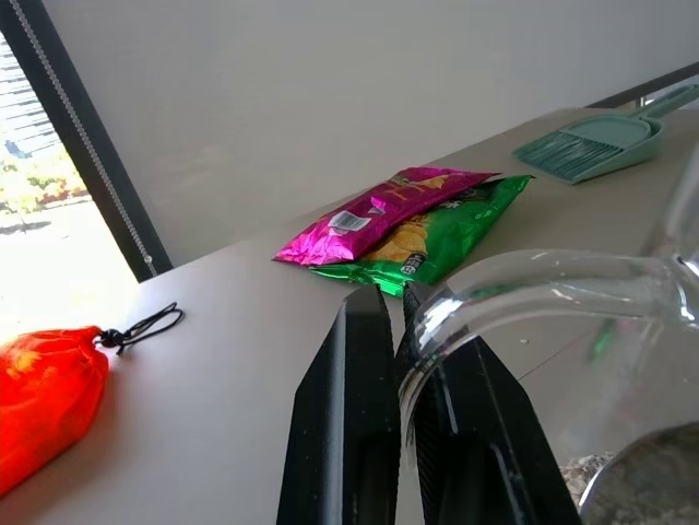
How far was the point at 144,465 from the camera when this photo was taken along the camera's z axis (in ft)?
0.823

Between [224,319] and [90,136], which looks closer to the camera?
[224,319]

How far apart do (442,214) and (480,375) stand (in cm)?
32.5

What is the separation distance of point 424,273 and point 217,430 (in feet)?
0.584

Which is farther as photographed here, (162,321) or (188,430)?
(162,321)

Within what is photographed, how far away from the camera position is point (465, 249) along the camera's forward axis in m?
0.361

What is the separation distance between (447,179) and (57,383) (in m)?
0.359

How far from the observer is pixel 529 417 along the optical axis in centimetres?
6.2

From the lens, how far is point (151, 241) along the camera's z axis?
666mm

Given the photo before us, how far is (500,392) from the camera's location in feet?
0.211

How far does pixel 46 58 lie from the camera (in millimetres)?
548

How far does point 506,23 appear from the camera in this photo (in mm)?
771

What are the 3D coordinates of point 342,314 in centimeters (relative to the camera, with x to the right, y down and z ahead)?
(-0.1, 0.9, 7.8)

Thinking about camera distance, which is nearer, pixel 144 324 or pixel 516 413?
pixel 516 413

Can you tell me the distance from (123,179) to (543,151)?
57.4 centimetres

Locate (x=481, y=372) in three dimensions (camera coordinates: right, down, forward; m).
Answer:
(0.020, 0.017, 0.066)

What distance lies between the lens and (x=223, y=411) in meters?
0.276

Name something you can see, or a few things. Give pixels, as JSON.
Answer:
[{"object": "clear glass", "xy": [524, 273]}, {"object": "little oatmeal", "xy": [646, 481]}]
